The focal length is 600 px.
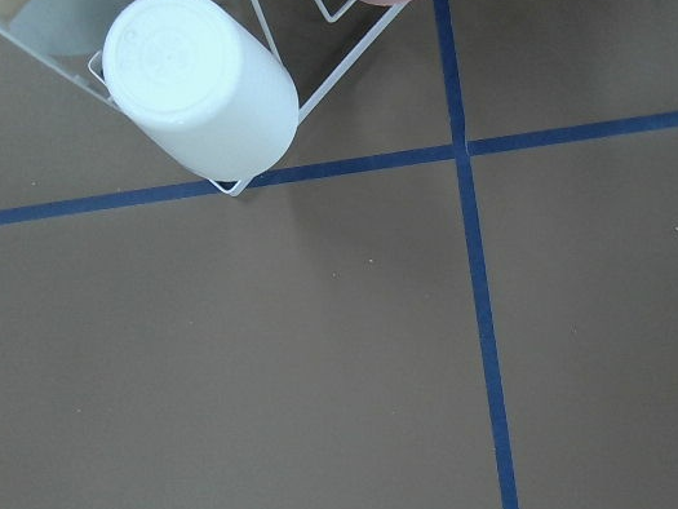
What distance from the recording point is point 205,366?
402 mm

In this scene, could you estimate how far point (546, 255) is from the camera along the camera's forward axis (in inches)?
14.87

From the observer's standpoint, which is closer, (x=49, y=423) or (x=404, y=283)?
(x=404, y=283)

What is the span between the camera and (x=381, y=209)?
393 mm

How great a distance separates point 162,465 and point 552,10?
0.392m

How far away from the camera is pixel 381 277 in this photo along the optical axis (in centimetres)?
39.0

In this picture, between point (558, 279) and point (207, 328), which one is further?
point (207, 328)

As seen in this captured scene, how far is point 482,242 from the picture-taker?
1.258ft

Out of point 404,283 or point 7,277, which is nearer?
point 404,283

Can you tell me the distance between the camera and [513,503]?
37.2 cm

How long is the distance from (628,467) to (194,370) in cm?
28.5

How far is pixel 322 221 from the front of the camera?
39.7cm

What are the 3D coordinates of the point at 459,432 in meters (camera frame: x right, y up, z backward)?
(0.077, -0.114, -0.379)

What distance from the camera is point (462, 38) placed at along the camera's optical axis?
0.392 meters

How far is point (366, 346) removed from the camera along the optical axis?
38.9cm

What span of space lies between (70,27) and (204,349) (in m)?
0.205

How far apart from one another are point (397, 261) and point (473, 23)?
162mm

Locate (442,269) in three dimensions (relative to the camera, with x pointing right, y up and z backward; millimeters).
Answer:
(67, -10, -386)

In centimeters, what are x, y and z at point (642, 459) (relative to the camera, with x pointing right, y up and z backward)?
(18.9, -12.8, -36.4)

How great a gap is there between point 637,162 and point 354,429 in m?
0.248

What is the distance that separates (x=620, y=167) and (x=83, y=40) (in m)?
0.319
